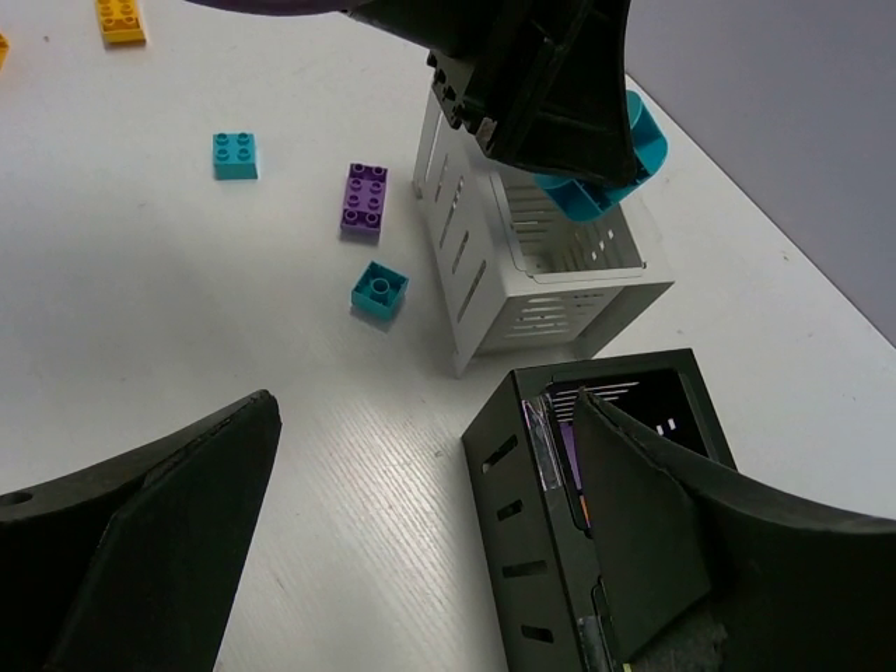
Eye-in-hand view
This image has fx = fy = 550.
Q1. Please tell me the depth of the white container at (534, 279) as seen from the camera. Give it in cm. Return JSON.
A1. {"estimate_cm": 30.1}

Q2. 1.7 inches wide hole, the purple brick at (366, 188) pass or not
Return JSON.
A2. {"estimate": true}

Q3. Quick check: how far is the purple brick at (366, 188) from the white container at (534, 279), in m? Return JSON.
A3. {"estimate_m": 0.205}

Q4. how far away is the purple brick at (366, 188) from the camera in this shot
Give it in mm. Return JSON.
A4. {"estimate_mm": 445}

